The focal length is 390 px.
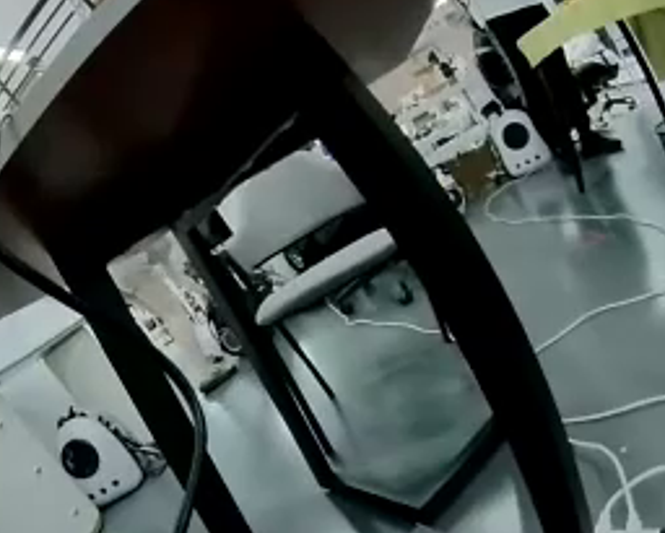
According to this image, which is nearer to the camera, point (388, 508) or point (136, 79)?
point (136, 79)

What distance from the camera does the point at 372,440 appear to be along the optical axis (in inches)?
40.36

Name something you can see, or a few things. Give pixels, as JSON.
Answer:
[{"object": "black cable", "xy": [198, 440]}]

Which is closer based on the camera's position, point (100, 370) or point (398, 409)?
point (398, 409)

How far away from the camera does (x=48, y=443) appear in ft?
4.009

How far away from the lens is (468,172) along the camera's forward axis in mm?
3506

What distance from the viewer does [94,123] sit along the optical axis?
0.736 feet

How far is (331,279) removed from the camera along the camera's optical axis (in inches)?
37.38

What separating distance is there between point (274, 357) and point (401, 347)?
76.4 centimetres

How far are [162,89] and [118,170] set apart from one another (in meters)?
0.093

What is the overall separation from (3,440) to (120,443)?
515 mm

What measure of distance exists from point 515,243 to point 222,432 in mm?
1527

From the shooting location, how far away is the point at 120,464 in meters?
1.278

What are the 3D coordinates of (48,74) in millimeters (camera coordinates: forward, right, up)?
(172, -134, 112)

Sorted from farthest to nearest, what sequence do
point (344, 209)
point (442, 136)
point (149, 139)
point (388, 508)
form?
point (442, 136)
point (344, 209)
point (388, 508)
point (149, 139)

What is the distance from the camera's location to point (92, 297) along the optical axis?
38.1 cm

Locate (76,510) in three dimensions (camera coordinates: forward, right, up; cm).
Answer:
(101.5, -88.3, -85.8)

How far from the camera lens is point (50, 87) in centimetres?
17.4
